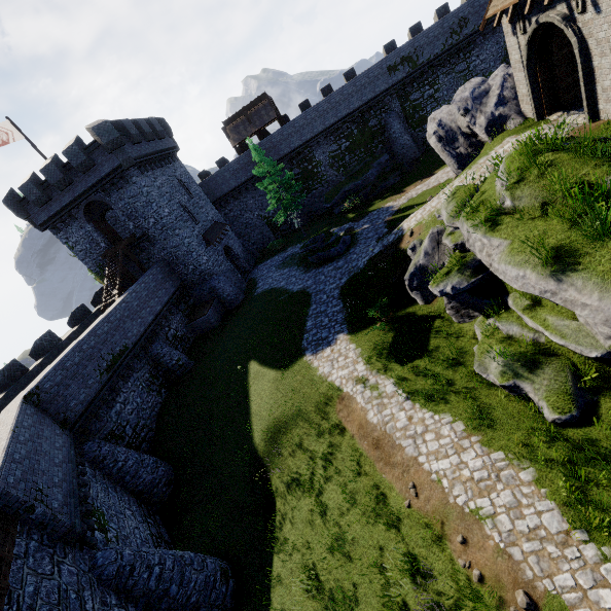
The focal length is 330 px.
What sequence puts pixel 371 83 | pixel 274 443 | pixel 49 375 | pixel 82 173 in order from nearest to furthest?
pixel 274 443 < pixel 49 375 < pixel 82 173 < pixel 371 83

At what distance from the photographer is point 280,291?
2689 centimetres

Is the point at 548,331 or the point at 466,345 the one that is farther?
the point at 466,345

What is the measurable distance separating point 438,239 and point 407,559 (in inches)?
455

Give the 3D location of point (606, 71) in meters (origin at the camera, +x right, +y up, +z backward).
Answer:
(10.05, 7.82, -10.64)

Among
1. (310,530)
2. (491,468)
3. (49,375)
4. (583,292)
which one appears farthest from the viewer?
(49,375)

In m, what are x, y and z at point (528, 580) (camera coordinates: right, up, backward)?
(4.74, -5.84, -6.90)

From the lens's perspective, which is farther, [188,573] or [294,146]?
[294,146]

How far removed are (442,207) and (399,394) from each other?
26.1 feet

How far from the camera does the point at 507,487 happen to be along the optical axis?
8.25 meters

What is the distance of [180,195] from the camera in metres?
31.1

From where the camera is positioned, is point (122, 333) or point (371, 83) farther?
point (371, 83)

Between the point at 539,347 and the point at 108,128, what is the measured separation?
1163 inches

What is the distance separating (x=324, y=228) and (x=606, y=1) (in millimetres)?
25435

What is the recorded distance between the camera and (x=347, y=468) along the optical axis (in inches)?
490

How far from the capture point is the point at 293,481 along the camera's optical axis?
13941 millimetres

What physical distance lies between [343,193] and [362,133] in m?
8.24

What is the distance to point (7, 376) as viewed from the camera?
759 inches

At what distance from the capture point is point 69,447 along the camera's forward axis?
1468cm

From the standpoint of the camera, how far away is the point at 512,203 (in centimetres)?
911

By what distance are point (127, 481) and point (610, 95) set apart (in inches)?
1036

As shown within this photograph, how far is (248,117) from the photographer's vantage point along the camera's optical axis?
120 ft

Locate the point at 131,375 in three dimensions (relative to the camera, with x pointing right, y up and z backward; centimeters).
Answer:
(-1136, -458, -2190)
